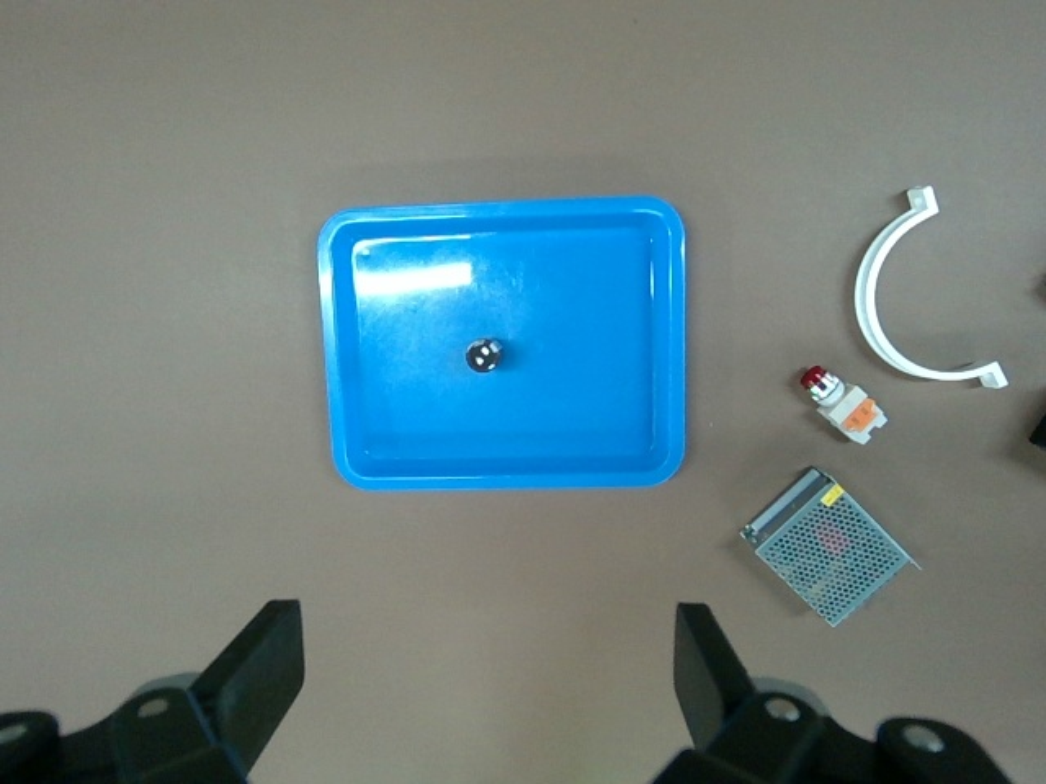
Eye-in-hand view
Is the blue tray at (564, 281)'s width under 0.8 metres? yes
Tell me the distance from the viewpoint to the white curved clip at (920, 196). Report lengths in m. 0.558 metres
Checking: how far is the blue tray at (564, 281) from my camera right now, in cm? 60.2 centimetres
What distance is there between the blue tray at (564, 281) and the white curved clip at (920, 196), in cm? 32.5 centimetres
